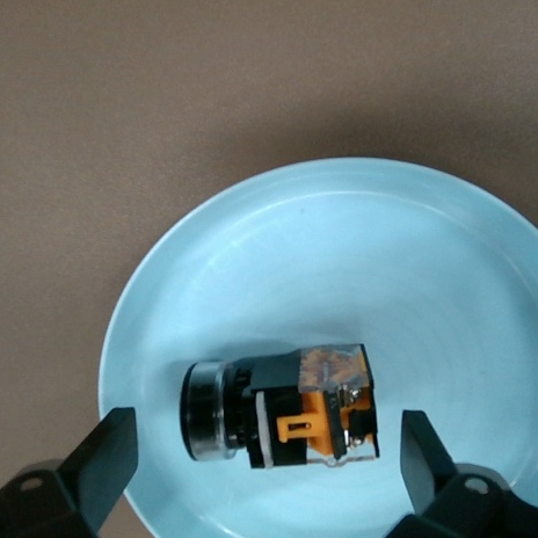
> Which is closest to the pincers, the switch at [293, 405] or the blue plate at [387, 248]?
The switch
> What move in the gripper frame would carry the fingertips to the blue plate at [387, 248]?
4.4 cm right, then 6.8 cm up, then 0.7 cm forward
